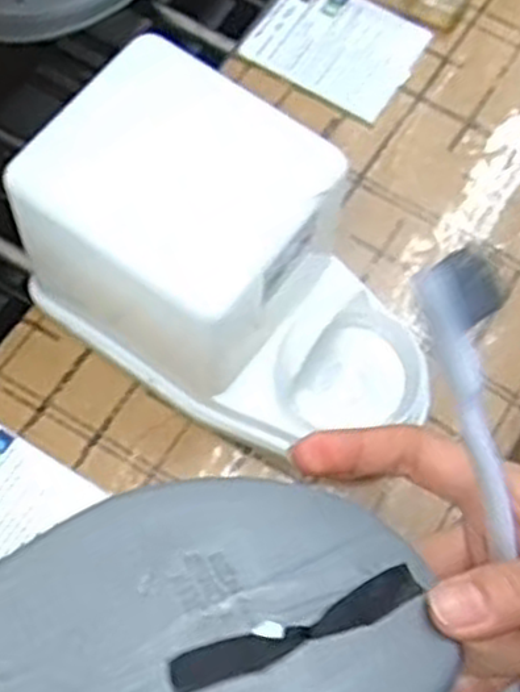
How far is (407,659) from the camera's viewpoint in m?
0.252

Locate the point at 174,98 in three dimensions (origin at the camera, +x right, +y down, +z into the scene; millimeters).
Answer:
(-35, -100, 398)

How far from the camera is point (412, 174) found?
0.515 metres

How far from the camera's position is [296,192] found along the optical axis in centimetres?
38.8

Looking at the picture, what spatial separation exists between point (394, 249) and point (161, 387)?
0.144 meters

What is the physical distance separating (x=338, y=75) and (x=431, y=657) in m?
0.374

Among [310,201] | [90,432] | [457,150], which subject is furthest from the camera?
[457,150]

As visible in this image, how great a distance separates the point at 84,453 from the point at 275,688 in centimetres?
21.7

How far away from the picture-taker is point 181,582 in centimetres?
25.6

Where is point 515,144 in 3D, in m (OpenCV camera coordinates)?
(0.137, -0.107, 0.525)

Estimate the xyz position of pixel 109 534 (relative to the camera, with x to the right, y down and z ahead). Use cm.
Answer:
(-4.3, 5.4, 26.2)

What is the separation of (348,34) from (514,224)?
5.84 inches

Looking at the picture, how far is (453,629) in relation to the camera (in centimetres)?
25.8

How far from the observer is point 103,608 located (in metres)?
0.248

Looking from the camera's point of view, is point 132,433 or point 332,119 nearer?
point 132,433

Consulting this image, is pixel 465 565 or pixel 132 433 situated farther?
pixel 132 433

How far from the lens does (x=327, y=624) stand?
0.255 metres

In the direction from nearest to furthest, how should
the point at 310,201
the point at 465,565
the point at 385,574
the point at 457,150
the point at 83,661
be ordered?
the point at 83,661 < the point at 385,574 < the point at 465,565 < the point at 310,201 < the point at 457,150

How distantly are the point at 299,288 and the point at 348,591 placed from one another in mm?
188

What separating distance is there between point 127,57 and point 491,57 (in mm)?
240

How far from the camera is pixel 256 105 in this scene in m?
0.400

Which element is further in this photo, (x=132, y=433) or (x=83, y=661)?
(x=132, y=433)

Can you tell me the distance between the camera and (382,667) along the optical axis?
249 millimetres
